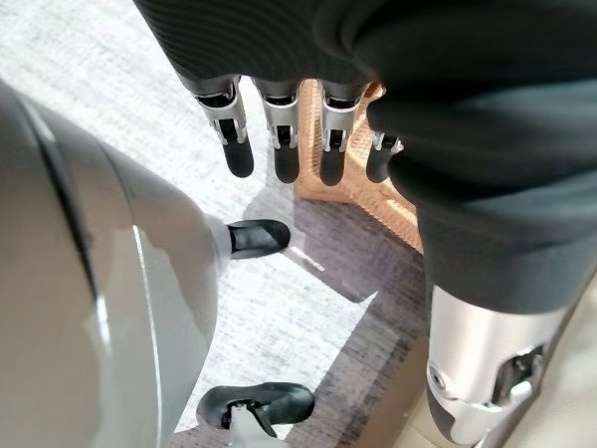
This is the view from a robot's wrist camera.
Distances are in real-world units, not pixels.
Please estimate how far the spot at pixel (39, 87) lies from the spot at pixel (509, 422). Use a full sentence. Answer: In the real scene, the spot at pixel (39, 87) and the spot at pixel (509, 422) are separated by 0.846 metres, point to point.
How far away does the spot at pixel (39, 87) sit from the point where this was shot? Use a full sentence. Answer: In camera coordinates, the spot at pixel (39, 87) has a depth of 0.541 metres.
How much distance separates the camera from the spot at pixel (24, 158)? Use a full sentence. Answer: The spot at pixel (24, 158) appears at a camera distance of 0.086 metres.
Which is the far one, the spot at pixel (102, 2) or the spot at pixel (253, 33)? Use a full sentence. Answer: Checking the spot at pixel (102, 2) against the spot at pixel (253, 33), the farther from the camera turns out to be the spot at pixel (102, 2).
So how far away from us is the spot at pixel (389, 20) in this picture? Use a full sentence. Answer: The distance between the lens and the spot at pixel (389, 20) is 0.050 metres.
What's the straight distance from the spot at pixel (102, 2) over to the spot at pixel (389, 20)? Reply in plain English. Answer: Straight-line distance, the spot at pixel (102, 2) to the spot at pixel (389, 20): 0.733 metres.
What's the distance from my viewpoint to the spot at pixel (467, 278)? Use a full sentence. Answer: The camera is separated from the spot at pixel (467, 278) by 0.057 metres.
